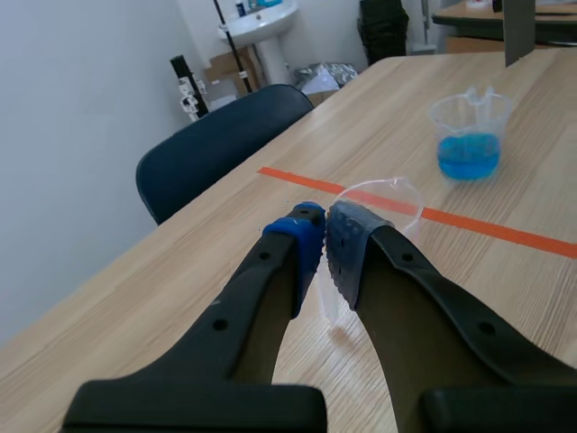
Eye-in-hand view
| farther from lens, the point at 372,74 or the point at 535,188 | the point at 372,74 |
| the point at 418,333 depth | 9.4 centimeters |
| direct distance the point at 515,345–the point at 226,209 | 55.0 centimeters |
| the point at 165,88 camera distance | 198.8 centimeters |
| the point at 400,29 distance to camera | 232.1 centimeters |
| depth at the point at 515,345 | 7.3 centimeters |
